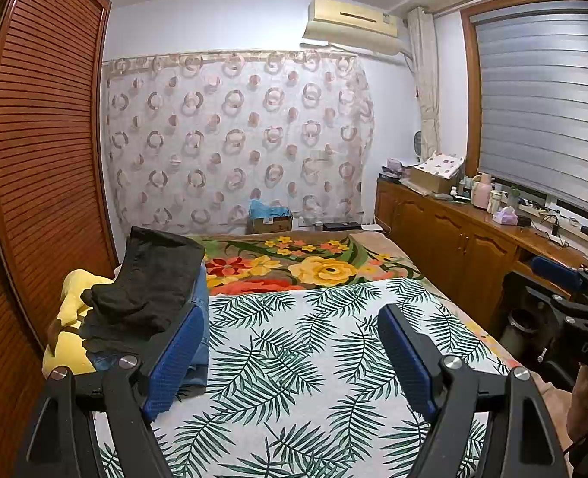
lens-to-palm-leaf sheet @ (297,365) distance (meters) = 0.37
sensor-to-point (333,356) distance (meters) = 0.39
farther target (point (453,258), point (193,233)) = point (193,233)
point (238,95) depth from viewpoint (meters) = 1.77
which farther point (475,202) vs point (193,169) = point (193,169)
